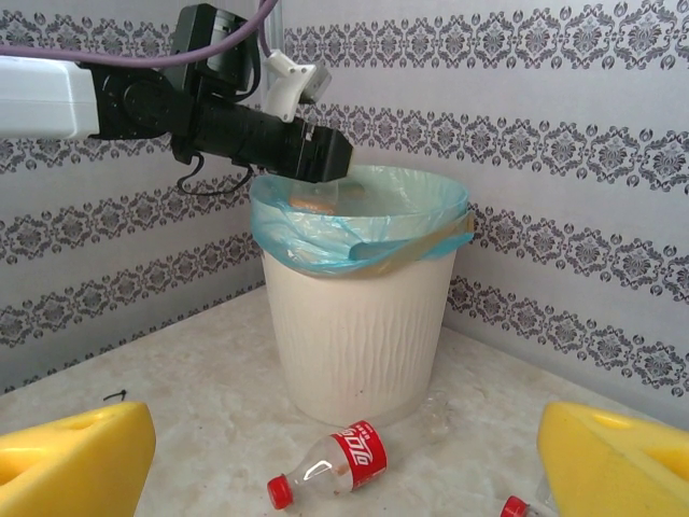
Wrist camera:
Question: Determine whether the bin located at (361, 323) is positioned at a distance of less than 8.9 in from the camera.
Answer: Nope

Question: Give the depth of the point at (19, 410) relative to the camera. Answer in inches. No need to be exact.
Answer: 23

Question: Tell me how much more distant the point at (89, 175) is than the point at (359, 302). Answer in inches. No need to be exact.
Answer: 9

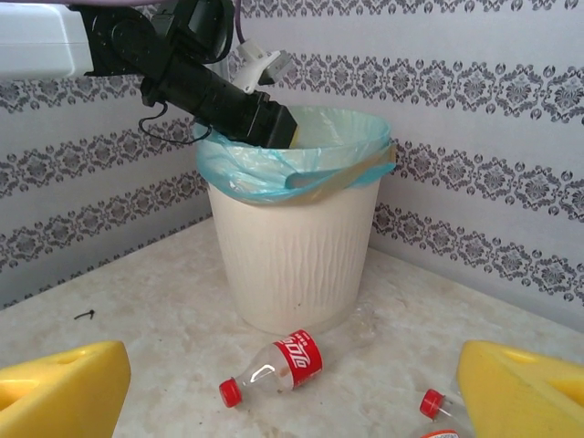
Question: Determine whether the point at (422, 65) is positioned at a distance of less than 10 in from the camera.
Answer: Nope

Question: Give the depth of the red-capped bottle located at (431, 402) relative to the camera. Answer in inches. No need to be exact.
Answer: 16

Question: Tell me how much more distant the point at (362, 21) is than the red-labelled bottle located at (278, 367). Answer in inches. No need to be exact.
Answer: 7

